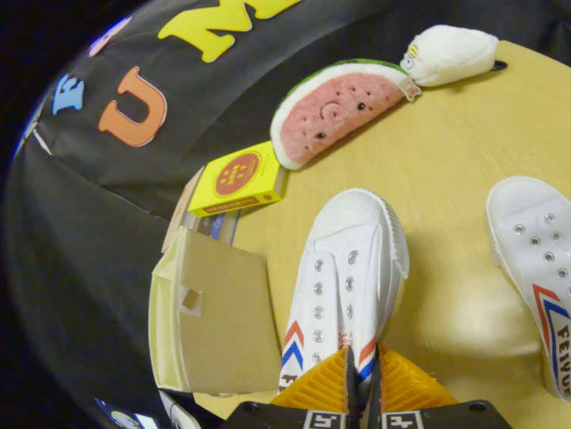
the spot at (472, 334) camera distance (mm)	145
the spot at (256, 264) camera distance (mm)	430
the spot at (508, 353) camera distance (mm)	107
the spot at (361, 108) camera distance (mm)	382
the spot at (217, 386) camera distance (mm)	217
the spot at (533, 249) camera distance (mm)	112
